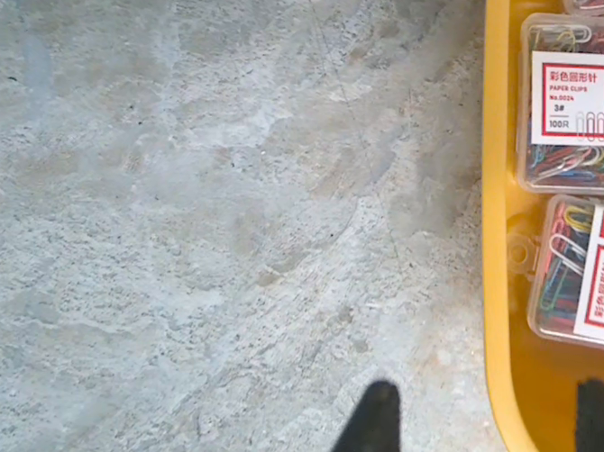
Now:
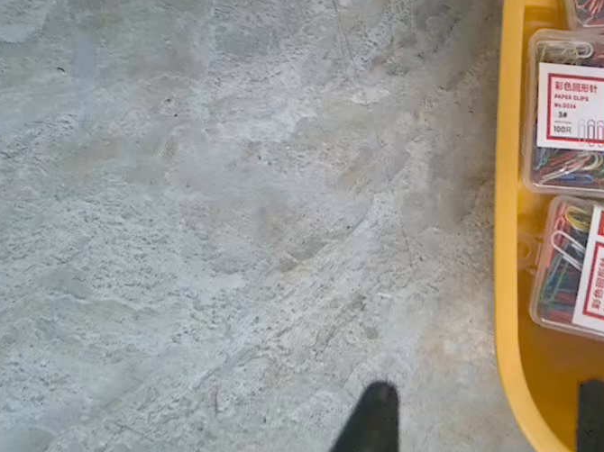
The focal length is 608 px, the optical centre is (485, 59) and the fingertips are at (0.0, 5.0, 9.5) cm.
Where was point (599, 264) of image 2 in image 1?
[601, 268]
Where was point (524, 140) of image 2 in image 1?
[516, 136]
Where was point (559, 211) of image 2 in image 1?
[557, 212]
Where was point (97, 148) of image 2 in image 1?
[57, 162]
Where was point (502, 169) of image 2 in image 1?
[489, 169]
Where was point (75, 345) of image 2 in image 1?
[45, 372]
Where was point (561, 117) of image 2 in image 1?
[557, 110]
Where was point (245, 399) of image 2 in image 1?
[229, 420]
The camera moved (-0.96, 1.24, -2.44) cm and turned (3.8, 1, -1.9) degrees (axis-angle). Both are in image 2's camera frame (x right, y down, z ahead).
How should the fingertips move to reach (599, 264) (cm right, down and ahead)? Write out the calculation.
Match in image 1: (601, 268)
Lens distortion: small
Corrected for the turn = (601, 268) rotated by (-3.8, -1, 1.9) degrees = (585, 317)
Disparity in y = 317 − 264 = 53 px
Pixels from centre = 317 − 59 = 258 px
Depth = (focal length × move down − pixels from centre × move ahead) / disparity = (608 × 1.24 − 258 × (-2.44)) / 53 = (753.92 − (-629.52)) / 53 = 1383.44 / 53 = 26.1 cm
Right of the camera ≈ 4.8 cm
Down from the camera ≈ 8.2 cm
Offset = (right, down, depth) − fingertips = (4.8, 8.2, 26.1) − (0.0, 5.0, 9.5) = (4.8, 3.2, 16.6) cm
Between the fingers? no
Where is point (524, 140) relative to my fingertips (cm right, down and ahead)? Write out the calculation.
Match in image 1: (516, 136)
Lens distortion: small
Corrected for the turn = (516, 136) rotated by (-3.8, -1, 1.9) degrees = (502, 178)
Disparity in y = 178 − 140 = 38 px
Pixels from centre = 178 − 59 = 119 px
Depth = (focal length × move down − pixels from centre × move ahead) / disparity = (608 × 1.24 − 119 × (-2.44)) / 38 = (753.92 − (-290.36)) / 38 = 1044.28 / 38 = 27.5 cm
Right of the camera ≈ 1.7 cm
Down from the camera ≈ 3.4 cm
Offset = (right, down, depth) − fingertips = (1.7, 3.4, 27.5) − (0.0, 5.0, 9.5) = (1.7, -1.6, 18.0) cm
Between the fingers? no
